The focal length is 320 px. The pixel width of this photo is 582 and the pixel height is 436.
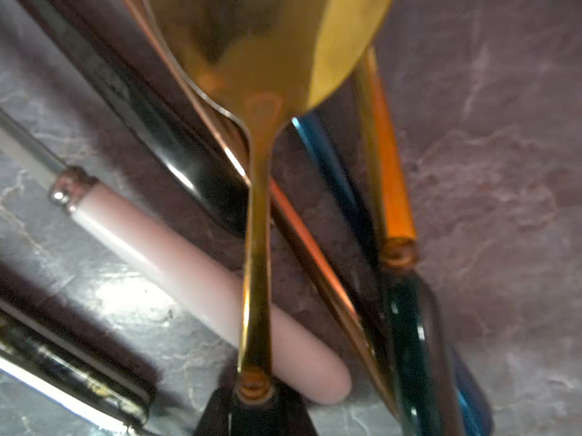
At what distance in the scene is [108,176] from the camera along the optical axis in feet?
0.230

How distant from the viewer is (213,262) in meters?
0.072

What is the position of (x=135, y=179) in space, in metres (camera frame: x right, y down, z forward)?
(-0.037, -0.008, 0.071)

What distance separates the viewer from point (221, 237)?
0.077m

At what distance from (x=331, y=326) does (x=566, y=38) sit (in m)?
0.074

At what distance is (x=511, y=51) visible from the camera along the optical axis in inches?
2.68

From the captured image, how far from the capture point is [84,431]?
0.097 m

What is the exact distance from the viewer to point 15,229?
2.88 inches

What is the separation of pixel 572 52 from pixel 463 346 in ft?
0.217

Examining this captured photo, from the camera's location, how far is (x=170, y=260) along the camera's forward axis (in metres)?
0.066

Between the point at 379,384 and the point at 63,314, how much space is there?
0.295ft

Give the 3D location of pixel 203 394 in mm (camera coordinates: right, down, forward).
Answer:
(-27, 51, 94)

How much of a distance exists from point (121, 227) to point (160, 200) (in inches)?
0.52

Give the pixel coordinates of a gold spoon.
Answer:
(267, 22)

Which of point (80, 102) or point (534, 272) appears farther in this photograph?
point (534, 272)

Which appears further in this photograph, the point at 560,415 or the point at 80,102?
the point at 560,415

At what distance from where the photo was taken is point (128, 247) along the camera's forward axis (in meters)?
0.063

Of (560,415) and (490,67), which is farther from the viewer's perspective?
(560,415)
